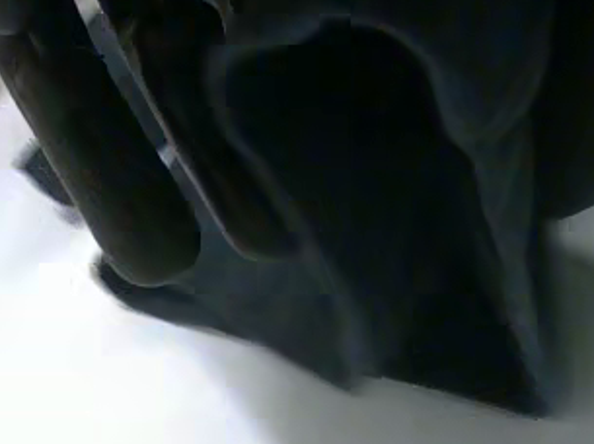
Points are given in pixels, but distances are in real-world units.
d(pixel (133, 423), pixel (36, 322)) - 0.11 meters
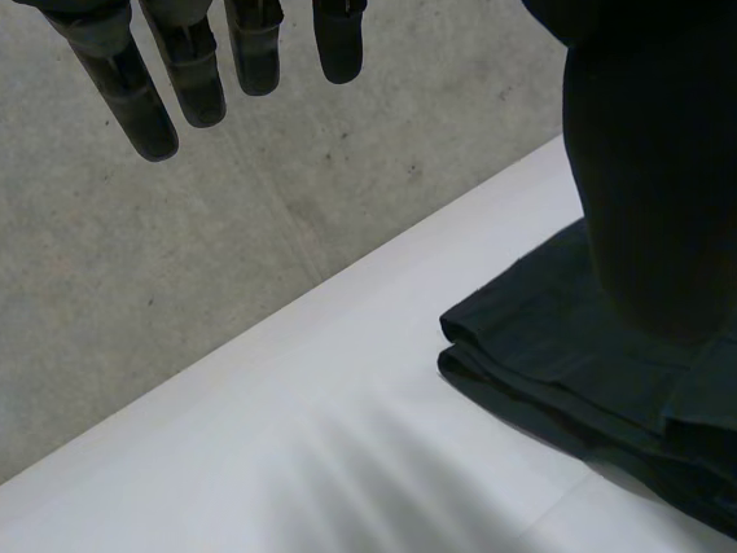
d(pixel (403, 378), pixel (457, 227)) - 0.30 meters
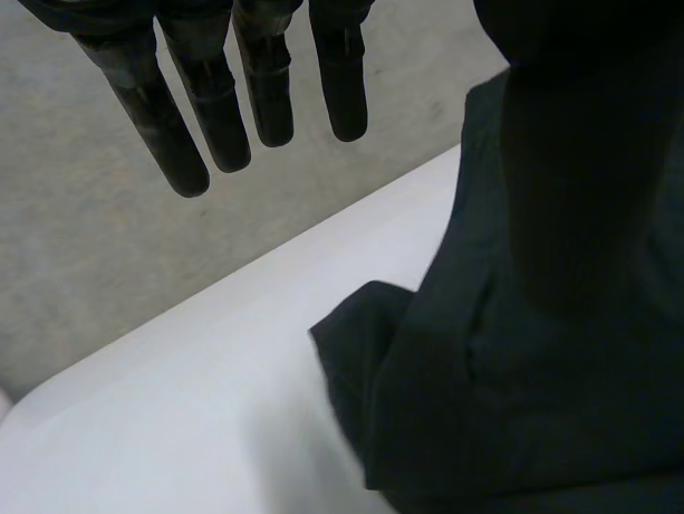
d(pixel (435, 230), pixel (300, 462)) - 0.31 meters
